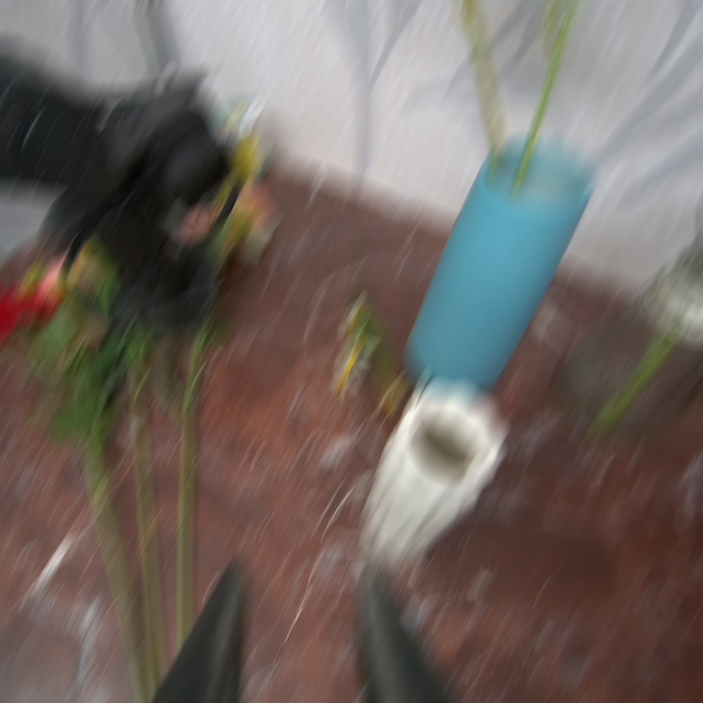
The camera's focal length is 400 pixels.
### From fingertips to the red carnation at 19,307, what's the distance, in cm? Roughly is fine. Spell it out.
Forty-two centimetres.

